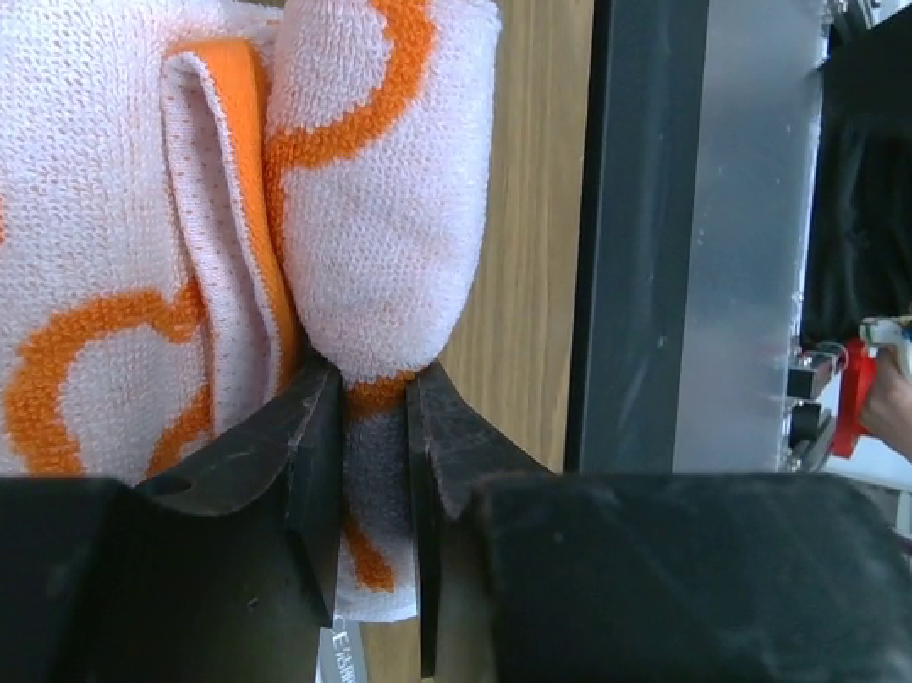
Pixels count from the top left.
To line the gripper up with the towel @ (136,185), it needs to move four centimetres to the left.
